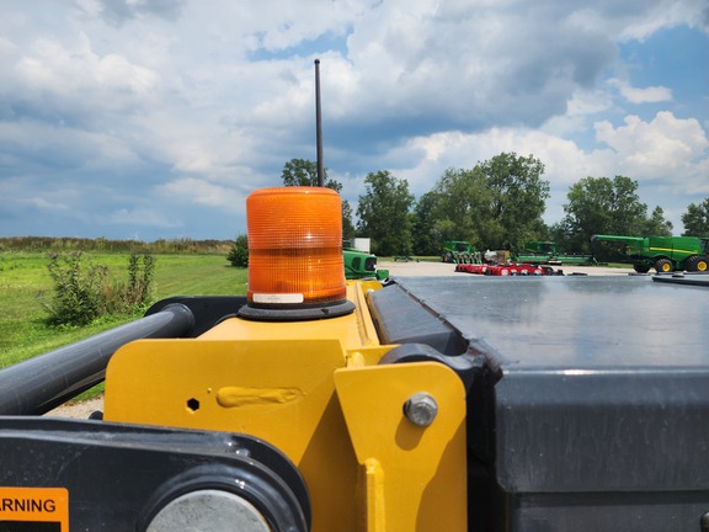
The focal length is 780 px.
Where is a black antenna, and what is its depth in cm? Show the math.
Pixel: (319, 126)
Edges: (316, 59), (321, 185)
Span in the image = √((321 - 316)² + (185 - 59)²) = 126 px
Real span ≈ 28.0 cm
Depth = focal length × real span / span in the image = 780 × 28.0 / 126 = 173.3 cm
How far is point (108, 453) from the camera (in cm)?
116.6
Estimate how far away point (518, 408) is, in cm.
113.7
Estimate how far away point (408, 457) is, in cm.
117.0
